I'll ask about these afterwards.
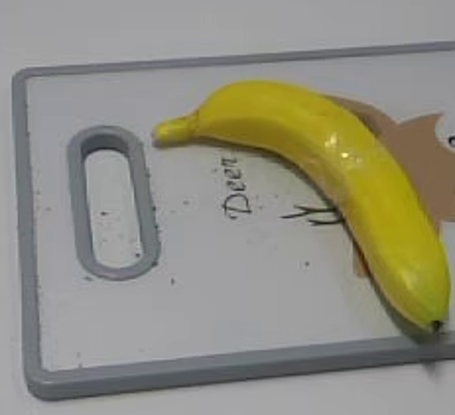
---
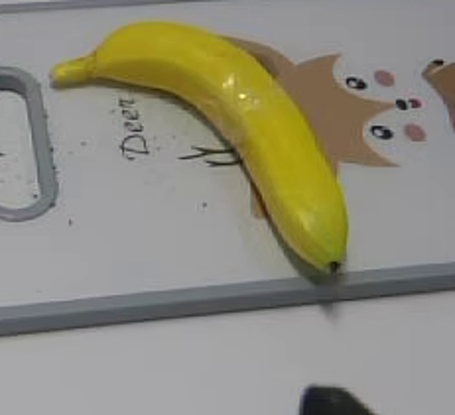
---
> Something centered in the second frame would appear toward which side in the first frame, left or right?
Right
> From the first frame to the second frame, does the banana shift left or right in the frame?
Left
